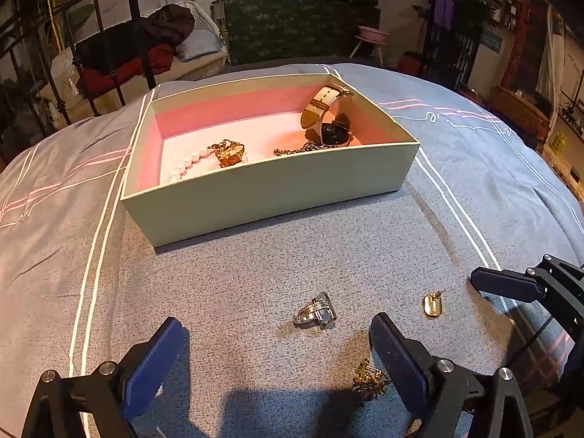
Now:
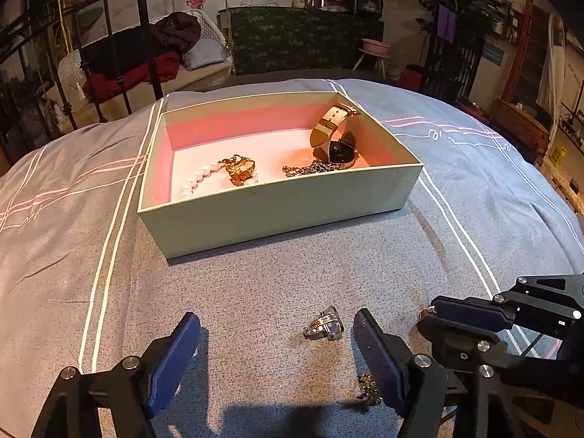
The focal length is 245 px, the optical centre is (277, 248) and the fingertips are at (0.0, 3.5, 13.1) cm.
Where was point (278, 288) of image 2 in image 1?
[267, 274]
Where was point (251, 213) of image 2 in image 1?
[238, 196]
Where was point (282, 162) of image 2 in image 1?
[273, 146]
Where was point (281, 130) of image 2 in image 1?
[272, 113]
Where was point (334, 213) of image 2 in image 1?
[327, 194]
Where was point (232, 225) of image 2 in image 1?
[219, 209]
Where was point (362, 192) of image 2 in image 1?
[355, 172]
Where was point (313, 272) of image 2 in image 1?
[305, 257]
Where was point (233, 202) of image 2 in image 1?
[220, 184]
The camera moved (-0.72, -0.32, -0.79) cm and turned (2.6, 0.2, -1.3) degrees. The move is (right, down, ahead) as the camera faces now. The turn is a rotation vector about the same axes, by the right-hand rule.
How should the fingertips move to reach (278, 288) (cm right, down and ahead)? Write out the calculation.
Same point in image 1: (267, 274)
Lens distortion: small
With the camera's turn undone = (267, 274) rotated by (-2.6, -0.2, 1.3) degrees = (265, 285)
Disparity in x = 265 - 278 = -13 px
Pixels from centre = 265 - 277 = -12 px
Depth = (focal length * move right - pixels from centre * move ahead) / disparity = (245 * (-0.72) - (-12) * (-0.79)) / (-13) = (-176.4 - 9.48) / (-13) = -185.88 / (-13) = 14.3 cm
Right of the camera = (x - centre x) * depth / focal length = (278 - 277) * 14.3 / 245 = 0.1 cm
Down from the camera = (y - centre y) * depth / focal length = (288 - 248) * 14.3 / 245 = 2.3 cm
Offset = (right, down, depth) - fingertips = (0.1, 2.3, 14.3) - (0.0, 3.5, 13.1) = (0.1, -1.2, 1.2) cm
Would closing now pinch that exact spot? maybe
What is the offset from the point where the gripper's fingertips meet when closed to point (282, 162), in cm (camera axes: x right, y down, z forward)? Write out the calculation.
Same point in image 1: (273, 146)
Lens distortion: small
With the camera's turn undone = (273, 146) rotated by (-2.6, -0.2, 1.3) degrees = (274, 159)
Disparity in x = 274 - 282 = -8 px, too small to triangulate
Depth ≈ 22.5 cm
Right of the camera ≈ 0.4 cm
Down from the camera ≈ -8.2 cm
Offset = (right, down, depth) - fingertips = (0.4, -8.2, 22.5) - (0.0, 3.5, 13.1) = (0.4, -11.7, 9.4) cm
Would closing now pinch that exact spot? no
